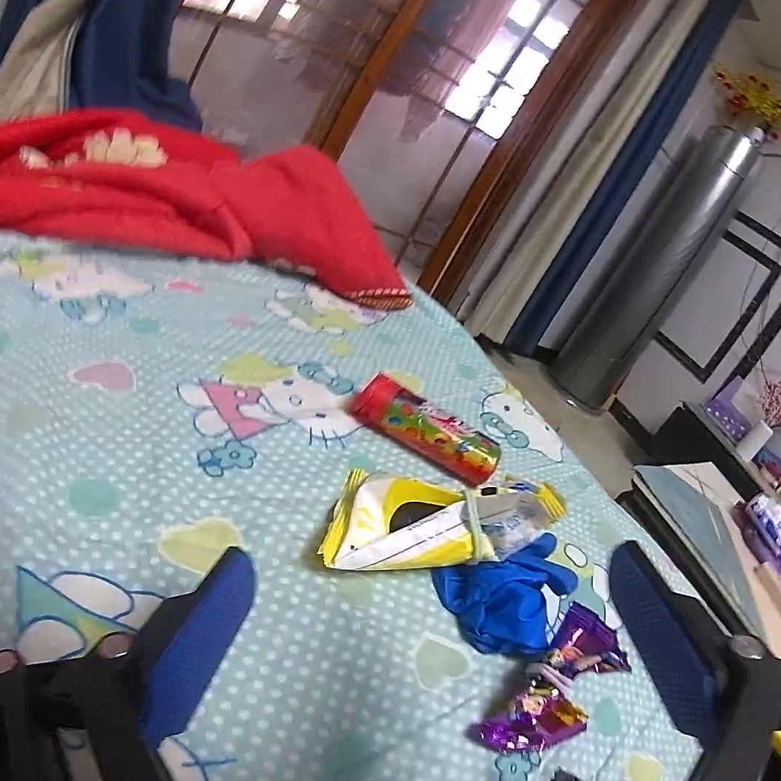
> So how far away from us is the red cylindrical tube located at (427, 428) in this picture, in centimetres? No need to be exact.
27 cm
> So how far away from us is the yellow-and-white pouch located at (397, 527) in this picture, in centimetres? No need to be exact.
20 cm
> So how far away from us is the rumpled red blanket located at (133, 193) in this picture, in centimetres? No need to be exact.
28 cm
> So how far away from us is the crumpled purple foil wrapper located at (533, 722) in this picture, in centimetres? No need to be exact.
15 cm
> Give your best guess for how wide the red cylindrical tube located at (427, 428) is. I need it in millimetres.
31 mm
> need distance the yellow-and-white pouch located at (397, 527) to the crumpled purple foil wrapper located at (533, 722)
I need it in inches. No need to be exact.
4 in
